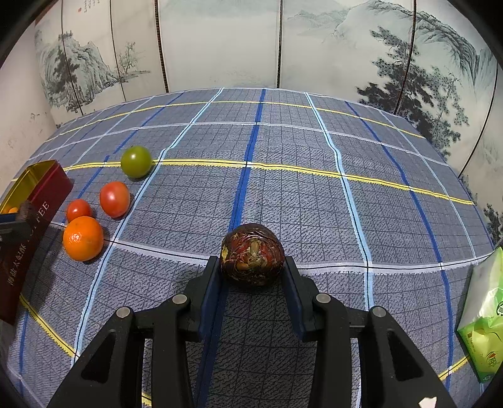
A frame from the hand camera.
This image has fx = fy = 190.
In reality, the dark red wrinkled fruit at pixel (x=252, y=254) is 3.7cm wide.
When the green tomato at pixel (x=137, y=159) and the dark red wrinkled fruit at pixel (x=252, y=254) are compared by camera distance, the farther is the green tomato.
